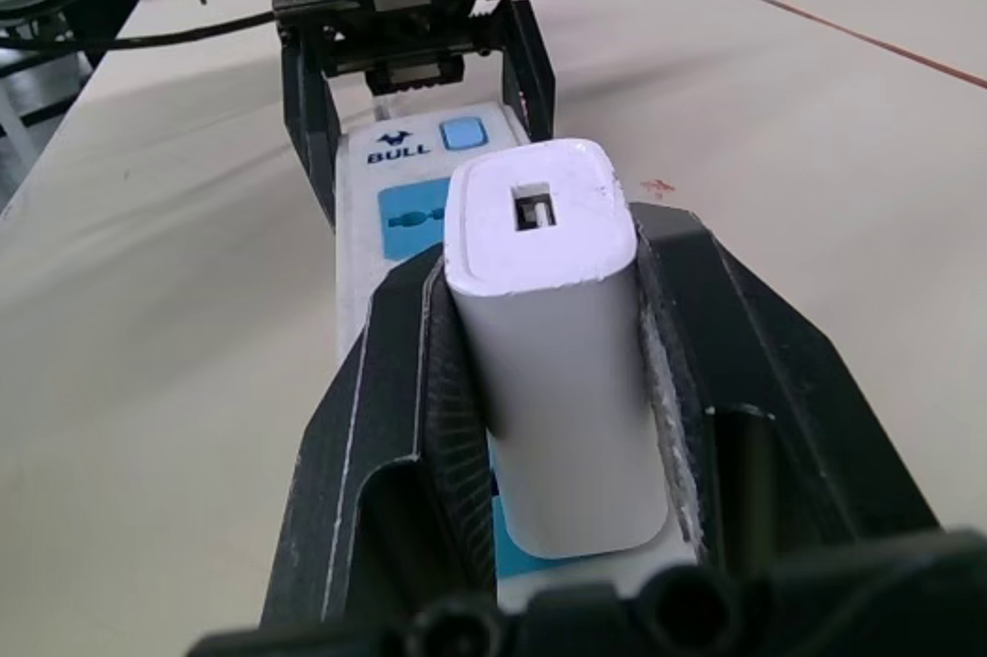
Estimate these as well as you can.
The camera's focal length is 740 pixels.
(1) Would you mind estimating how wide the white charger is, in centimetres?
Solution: 1.9cm.
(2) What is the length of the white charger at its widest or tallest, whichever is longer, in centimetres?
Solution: 5.5cm.
